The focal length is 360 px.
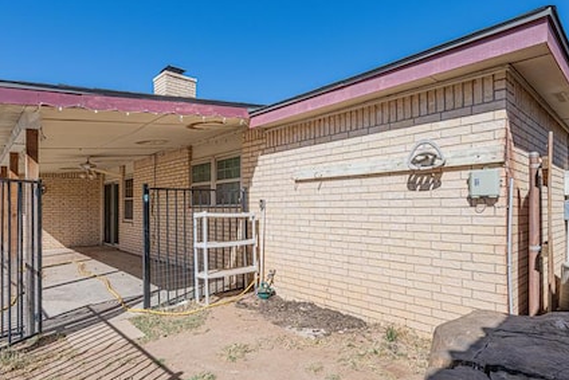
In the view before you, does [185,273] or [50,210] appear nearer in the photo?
[185,273]

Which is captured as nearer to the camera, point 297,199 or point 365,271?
point 365,271

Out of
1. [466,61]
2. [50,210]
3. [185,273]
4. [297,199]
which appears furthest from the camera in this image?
[50,210]

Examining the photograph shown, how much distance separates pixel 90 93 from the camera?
170 inches

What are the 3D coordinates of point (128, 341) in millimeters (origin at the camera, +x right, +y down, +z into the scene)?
(-1756, 1708, 4039)

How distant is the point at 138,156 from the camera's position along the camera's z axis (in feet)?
32.0

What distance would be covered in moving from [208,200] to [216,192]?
17.5 inches

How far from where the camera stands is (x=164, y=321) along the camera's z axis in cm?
466

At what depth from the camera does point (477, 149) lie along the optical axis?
3.50 meters

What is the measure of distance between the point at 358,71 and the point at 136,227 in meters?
8.57

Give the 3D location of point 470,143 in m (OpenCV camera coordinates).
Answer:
(1.83, -0.46, 3.57)

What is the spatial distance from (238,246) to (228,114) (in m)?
2.08

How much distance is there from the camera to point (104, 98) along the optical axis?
4386 mm

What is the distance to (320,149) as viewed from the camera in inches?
198

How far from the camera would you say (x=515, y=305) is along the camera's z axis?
11.3ft

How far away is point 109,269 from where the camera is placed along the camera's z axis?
851 centimetres

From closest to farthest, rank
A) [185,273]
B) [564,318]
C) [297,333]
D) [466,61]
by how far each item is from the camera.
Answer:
[564,318] < [466,61] < [297,333] < [185,273]

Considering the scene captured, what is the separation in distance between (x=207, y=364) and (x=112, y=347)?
123 centimetres

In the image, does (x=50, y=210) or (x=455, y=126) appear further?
(x=50, y=210)

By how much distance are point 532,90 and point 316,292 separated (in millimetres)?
3559

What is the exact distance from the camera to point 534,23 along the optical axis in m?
2.95

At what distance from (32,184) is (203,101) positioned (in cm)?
228

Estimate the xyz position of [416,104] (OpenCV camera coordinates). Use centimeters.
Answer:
(145, -93, 400)
